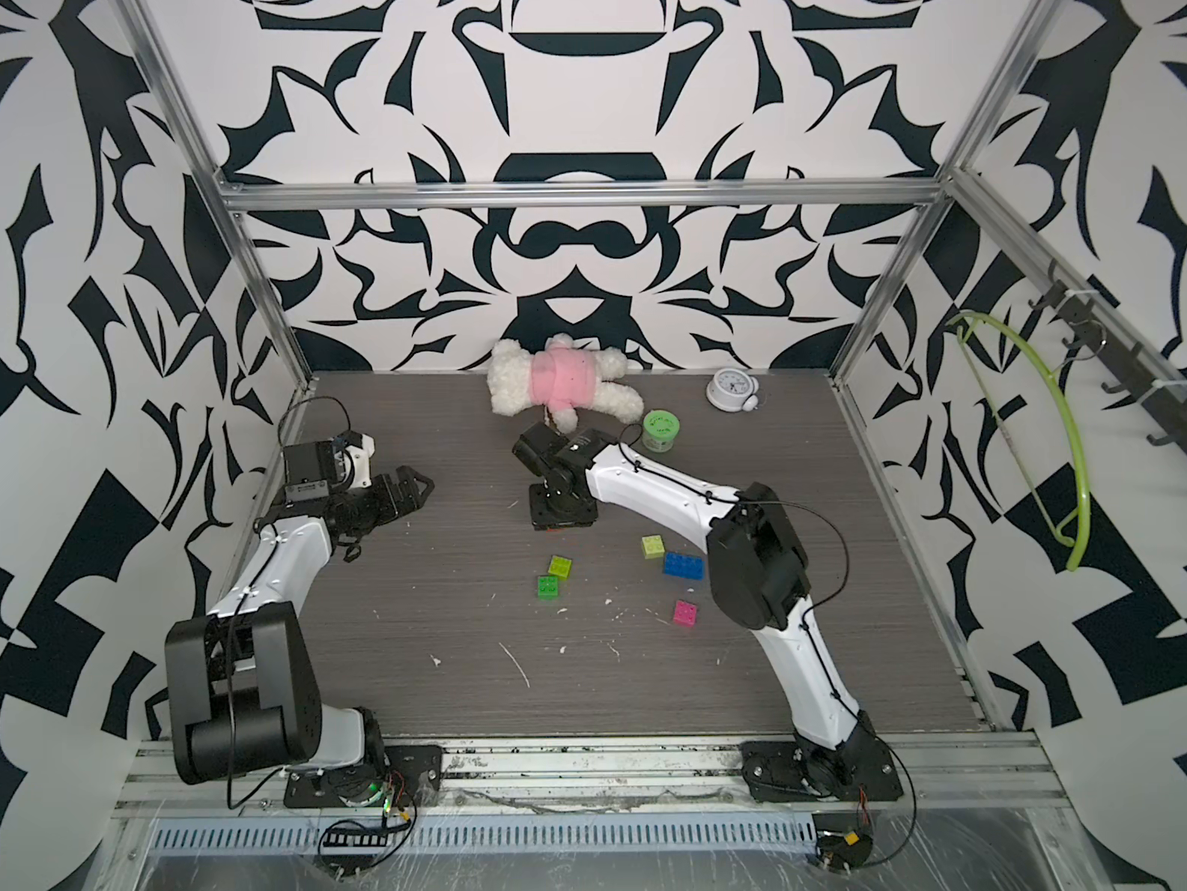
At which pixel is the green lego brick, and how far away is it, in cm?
(548, 584), 90.9 cm
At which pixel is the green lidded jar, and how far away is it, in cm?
(662, 428), 107.7 cm
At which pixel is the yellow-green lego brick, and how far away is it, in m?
(653, 545), 0.956 m
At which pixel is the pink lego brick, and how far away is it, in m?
(687, 613), 0.880 m
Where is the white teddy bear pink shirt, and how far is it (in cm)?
(562, 378), 109.9 cm
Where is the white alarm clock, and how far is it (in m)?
(732, 388), 1.163 m
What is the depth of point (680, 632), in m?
0.879
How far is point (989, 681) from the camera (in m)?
0.870
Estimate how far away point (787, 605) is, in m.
0.598
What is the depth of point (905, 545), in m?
1.034
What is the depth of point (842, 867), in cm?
69.4
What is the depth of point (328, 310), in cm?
115.2
